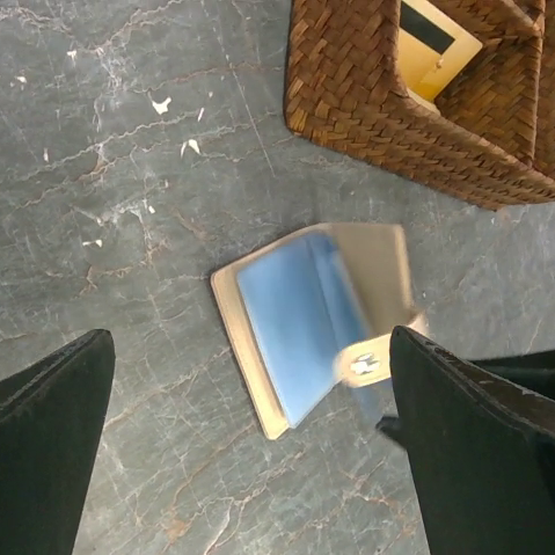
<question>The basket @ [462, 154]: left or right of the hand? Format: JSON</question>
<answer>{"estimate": "right"}</answer>
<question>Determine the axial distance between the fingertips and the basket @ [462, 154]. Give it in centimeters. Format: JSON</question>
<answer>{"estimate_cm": 17.3}</answer>
